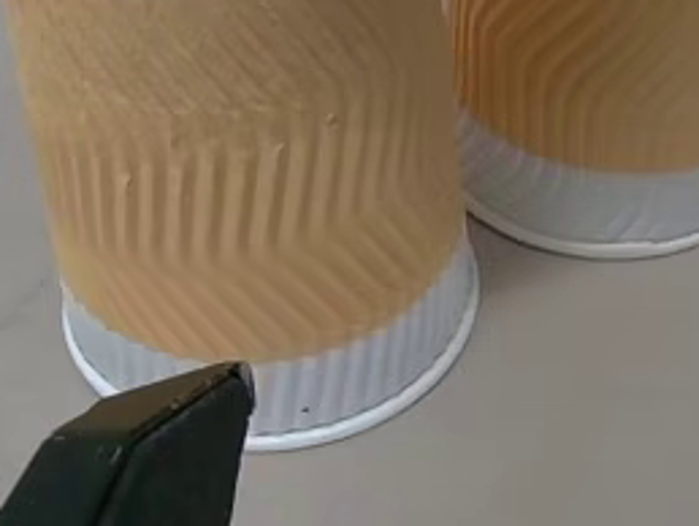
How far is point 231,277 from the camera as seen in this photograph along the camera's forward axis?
0.16 m

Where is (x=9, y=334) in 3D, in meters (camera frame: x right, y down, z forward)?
(-0.057, 0.013, 0.190)

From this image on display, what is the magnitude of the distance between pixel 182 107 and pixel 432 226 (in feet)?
0.15

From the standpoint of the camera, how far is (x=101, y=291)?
0.17m

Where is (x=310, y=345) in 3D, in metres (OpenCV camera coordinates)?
(-0.006, 0.013, 0.170)

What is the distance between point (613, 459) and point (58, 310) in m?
0.10

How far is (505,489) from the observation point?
16.4 centimetres

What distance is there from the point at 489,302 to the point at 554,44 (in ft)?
0.16

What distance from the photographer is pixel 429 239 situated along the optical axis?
17.1 cm

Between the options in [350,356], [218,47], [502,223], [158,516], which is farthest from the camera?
[502,223]

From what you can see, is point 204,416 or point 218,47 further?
point 218,47

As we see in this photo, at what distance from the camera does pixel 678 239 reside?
0.20 meters

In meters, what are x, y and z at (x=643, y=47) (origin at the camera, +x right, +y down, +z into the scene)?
(0.051, -0.037, 0.181)

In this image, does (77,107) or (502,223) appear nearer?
(77,107)

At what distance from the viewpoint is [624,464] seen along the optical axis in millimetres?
166

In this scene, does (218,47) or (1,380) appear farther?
(1,380)

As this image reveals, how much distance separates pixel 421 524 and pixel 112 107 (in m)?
0.07

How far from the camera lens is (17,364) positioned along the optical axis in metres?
0.18

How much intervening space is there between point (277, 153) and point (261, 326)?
32 mm

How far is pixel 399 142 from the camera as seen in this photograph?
0.512 feet

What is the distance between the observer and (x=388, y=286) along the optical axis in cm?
16.8

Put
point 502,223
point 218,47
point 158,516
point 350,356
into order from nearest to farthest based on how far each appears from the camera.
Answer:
point 158,516, point 218,47, point 350,356, point 502,223
